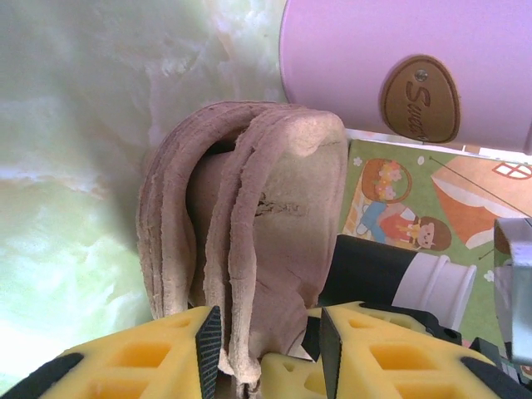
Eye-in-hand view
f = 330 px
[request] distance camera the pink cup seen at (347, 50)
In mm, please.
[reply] 175 millimetres
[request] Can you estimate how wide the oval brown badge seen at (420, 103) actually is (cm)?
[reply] 3.7 centimetres
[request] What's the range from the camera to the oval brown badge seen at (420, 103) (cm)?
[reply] 16.5 centimetres
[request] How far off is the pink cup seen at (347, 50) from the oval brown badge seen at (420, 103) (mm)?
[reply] 48 millimetres
